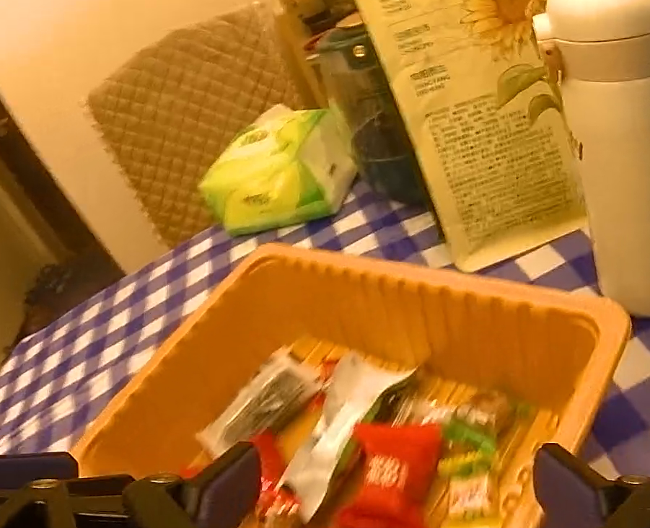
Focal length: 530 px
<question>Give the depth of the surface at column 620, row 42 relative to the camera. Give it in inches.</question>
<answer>7.5 in</answer>
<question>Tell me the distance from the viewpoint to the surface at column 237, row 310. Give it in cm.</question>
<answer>38.1 cm</answer>
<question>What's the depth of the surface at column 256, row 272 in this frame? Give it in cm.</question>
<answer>38.9 cm</answer>
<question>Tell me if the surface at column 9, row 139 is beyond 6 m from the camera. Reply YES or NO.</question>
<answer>NO</answer>
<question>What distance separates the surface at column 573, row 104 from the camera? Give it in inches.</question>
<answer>9.0 in</answer>
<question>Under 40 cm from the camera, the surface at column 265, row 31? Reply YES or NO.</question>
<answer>NO</answer>
